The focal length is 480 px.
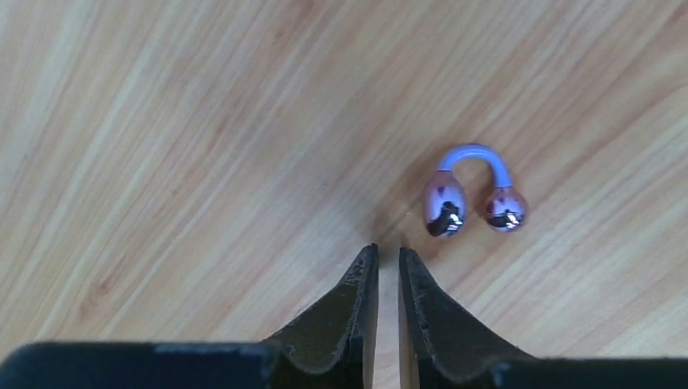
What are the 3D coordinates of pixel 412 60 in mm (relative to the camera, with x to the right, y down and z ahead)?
(19, -36, 127)

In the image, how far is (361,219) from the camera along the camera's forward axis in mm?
149

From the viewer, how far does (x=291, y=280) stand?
0.537 feet

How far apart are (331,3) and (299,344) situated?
0.090 m

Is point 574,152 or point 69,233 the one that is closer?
point 574,152

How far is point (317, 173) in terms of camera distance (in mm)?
146

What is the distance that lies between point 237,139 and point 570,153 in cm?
9.7

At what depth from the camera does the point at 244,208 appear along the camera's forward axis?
157 mm

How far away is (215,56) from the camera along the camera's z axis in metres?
0.139

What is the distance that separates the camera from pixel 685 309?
0.446 feet

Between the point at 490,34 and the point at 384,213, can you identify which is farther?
the point at 384,213

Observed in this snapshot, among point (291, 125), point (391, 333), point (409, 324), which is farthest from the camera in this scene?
point (391, 333)

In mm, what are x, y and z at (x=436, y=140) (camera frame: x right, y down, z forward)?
(27, -15, 134)

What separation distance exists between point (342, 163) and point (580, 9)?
76mm

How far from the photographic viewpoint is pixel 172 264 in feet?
0.563

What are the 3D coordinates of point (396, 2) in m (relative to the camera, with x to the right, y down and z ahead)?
(0.014, -0.050, 0.123)

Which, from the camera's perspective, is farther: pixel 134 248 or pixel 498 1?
pixel 134 248

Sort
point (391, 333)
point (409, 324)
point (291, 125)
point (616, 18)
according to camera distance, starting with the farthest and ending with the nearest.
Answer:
point (391, 333) → point (291, 125) → point (616, 18) → point (409, 324)

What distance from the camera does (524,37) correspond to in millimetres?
119

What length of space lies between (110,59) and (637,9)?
0.145 metres

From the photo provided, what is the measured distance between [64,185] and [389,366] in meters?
0.127

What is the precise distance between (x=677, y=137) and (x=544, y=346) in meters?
0.078

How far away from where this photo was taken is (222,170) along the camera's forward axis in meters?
0.153
